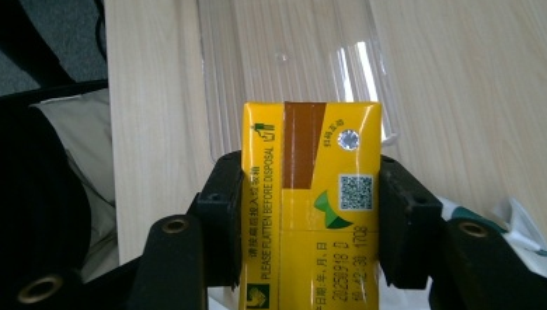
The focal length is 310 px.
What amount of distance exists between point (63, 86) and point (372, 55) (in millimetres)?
502

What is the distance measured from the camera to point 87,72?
3.256 feet

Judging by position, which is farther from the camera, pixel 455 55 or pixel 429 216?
pixel 455 55

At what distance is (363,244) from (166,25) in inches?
13.75

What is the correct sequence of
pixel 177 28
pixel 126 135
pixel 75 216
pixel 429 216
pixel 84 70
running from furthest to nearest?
1. pixel 84 70
2. pixel 75 216
3. pixel 177 28
4. pixel 126 135
5. pixel 429 216

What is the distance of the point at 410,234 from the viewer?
0.064 meters

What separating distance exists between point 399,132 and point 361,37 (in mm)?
120

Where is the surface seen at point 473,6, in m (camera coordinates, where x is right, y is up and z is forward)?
(0.244, 0.181, 0.366)

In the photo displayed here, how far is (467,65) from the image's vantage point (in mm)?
350

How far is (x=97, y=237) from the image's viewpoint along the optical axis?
1.296 ft

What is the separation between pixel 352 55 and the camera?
346mm

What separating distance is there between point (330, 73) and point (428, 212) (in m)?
0.297

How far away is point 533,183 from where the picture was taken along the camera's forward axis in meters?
0.322

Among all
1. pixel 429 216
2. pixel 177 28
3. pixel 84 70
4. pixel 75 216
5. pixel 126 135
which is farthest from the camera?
pixel 84 70

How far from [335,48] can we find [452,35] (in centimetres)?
14.3

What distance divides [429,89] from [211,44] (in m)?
0.252

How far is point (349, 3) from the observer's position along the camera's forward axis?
0.359 m

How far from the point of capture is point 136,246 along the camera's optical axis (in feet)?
0.974

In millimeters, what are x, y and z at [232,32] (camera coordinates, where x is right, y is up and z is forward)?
(-47, 139, 346)

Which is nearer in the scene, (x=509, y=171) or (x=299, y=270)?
(x=299, y=270)

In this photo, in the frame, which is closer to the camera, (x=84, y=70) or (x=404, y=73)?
(x=404, y=73)

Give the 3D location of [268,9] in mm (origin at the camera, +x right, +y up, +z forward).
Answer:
(-6, 171, 354)

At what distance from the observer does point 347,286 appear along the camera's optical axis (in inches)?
2.92
